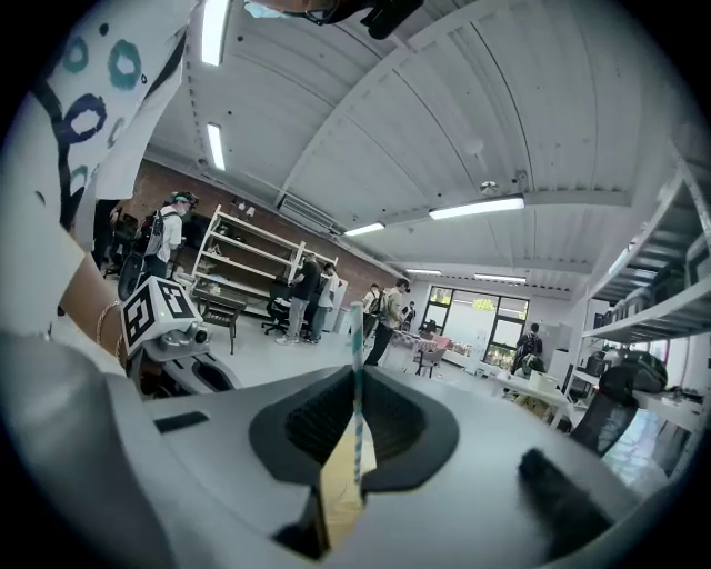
The camera sees the spot at pixel <221, 253> at a depth of 328cm.
The camera sees the spot at pixel <380, 256> at a depth of 560cm.
The camera sees the spot at pixel <253, 348> at a depth of 224cm.
The camera sees the spot at pixel <362, 233> at a depth of 471cm.
The camera sees the spot at pixel <298, 198> at a depth of 351cm.
